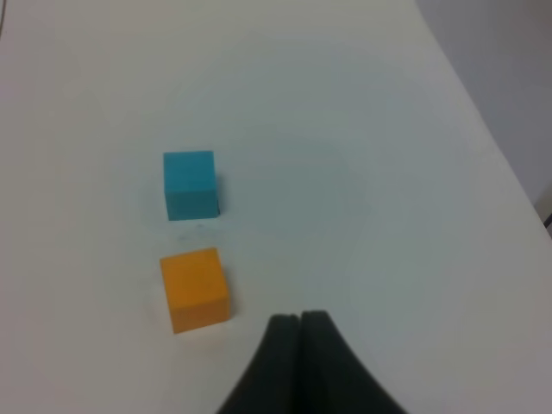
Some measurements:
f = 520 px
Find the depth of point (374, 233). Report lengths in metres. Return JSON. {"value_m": 0.449}
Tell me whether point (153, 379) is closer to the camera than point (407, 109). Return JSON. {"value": true}
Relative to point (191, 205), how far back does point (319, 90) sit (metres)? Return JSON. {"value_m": 0.135}
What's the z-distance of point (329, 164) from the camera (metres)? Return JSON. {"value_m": 0.494}
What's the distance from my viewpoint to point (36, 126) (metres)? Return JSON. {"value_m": 0.490}
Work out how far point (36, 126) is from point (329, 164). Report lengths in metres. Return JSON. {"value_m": 0.274}
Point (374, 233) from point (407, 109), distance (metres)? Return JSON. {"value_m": 0.170}
